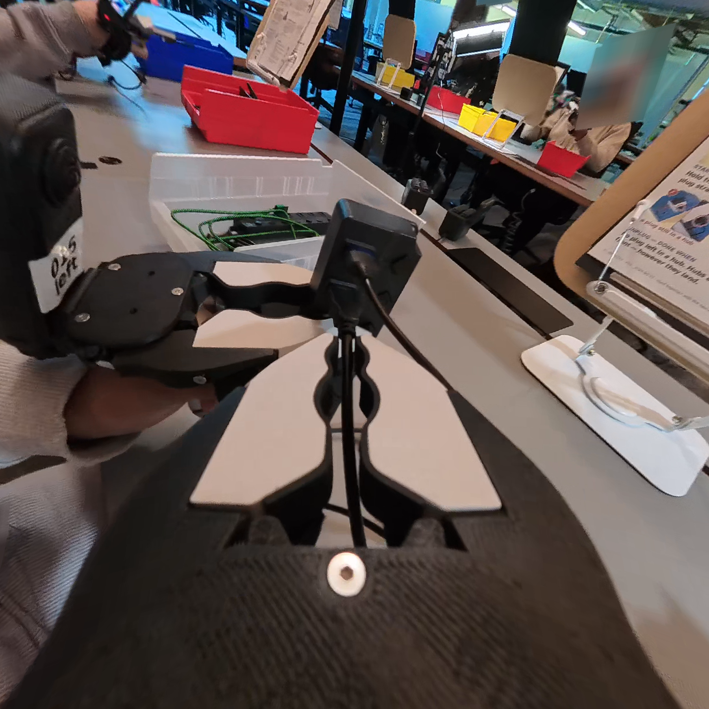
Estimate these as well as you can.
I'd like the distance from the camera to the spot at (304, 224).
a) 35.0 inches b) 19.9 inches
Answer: b
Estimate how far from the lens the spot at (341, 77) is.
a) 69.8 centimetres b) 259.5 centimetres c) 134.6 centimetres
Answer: c
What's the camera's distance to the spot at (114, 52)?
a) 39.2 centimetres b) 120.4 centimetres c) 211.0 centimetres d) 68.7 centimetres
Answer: d
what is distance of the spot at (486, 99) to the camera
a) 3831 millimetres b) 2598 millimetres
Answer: b
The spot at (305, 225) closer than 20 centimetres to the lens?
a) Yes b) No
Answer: b
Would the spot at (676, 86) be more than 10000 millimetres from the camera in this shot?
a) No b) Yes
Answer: a
